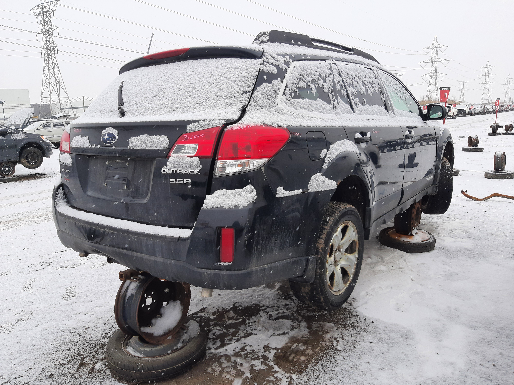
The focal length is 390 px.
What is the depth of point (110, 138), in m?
1.982
